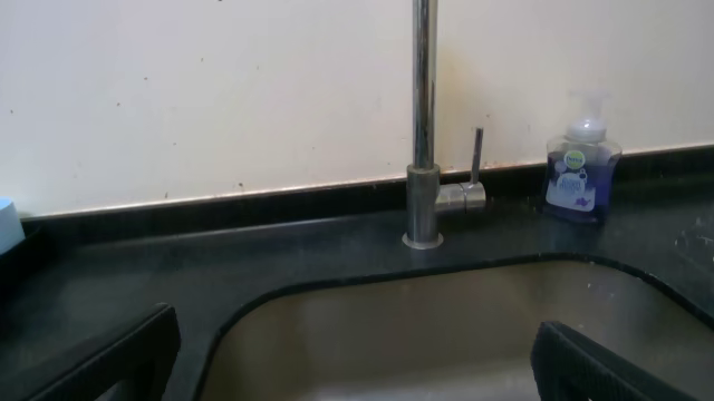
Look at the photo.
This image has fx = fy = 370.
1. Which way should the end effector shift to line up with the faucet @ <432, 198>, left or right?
Right.
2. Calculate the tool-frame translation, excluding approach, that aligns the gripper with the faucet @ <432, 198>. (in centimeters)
Right by 8 cm, then down by 12 cm.
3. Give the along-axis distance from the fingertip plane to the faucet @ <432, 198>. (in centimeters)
Around 30 cm.
